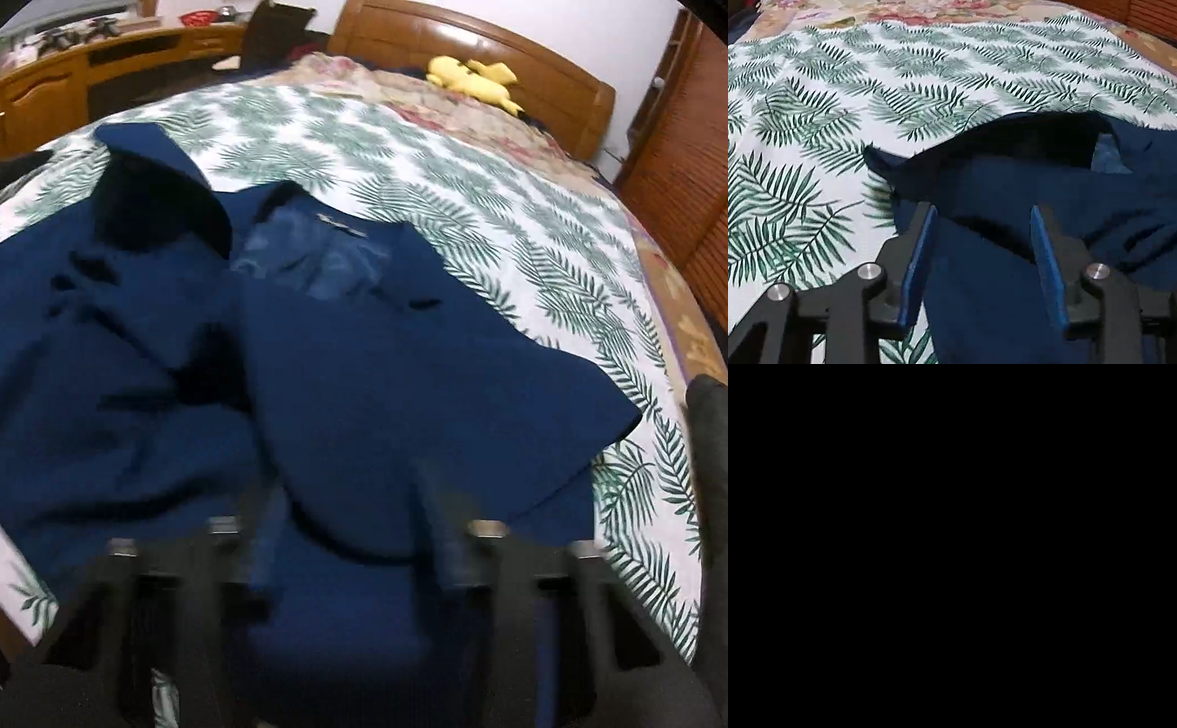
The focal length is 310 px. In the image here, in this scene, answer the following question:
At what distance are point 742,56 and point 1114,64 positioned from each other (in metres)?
0.958

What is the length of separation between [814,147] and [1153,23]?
1189 mm

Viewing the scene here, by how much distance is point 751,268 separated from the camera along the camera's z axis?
22.7 cm

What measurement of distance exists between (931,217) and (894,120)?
1.103 feet

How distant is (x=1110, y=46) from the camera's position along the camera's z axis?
2.382 ft

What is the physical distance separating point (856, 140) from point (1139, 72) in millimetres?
641

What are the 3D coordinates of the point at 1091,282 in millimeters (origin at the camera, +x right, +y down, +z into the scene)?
(35, 28, 74)

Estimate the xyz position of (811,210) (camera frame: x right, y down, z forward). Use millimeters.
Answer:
(-139, 32, 288)

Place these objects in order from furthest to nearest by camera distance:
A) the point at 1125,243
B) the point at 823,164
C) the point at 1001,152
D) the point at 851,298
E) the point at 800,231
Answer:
the point at 823,164 → the point at 800,231 → the point at 1001,152 → the point at 1125,243 → the point at 851,298

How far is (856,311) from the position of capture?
7.0 centimetres

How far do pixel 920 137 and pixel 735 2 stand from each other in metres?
1.209

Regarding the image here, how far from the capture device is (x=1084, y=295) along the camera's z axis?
0.074 meters

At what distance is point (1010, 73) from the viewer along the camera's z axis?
57.4cm

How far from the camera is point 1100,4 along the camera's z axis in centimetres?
112.1

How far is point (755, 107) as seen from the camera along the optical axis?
39.8 cm

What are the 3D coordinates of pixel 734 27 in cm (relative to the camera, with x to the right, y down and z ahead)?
(-83.9, -51.9, 85.2)

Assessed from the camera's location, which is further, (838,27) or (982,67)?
(838,27)

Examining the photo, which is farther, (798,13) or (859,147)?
(798,13)

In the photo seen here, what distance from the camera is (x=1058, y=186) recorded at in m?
0.222

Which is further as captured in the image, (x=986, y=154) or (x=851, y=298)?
(x=986, y=154)

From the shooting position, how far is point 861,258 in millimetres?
250

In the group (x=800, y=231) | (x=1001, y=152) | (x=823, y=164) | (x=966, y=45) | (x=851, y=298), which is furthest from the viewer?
(x=966, y=45)

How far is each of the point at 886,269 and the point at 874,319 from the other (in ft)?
0.059
